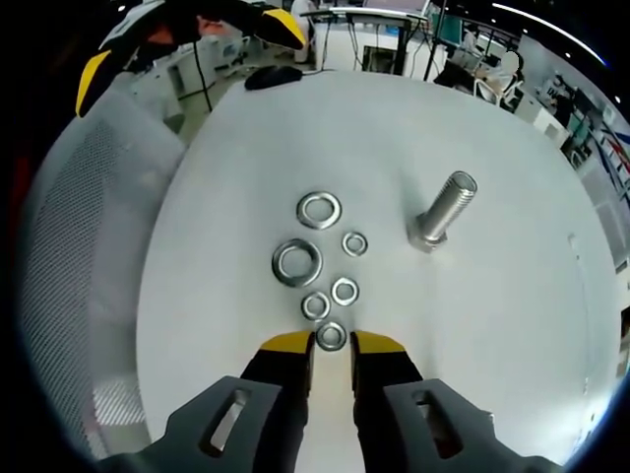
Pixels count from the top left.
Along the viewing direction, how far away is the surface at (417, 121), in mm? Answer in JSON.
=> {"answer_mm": 242}
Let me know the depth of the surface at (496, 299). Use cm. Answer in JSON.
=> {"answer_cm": 12.8}
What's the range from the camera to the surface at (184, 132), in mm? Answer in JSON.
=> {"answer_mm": 1538}
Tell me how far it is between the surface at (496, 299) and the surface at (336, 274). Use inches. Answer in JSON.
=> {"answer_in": 5.6}
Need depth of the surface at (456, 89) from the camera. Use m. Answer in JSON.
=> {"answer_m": 1.274}
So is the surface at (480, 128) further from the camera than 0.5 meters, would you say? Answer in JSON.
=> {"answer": false}
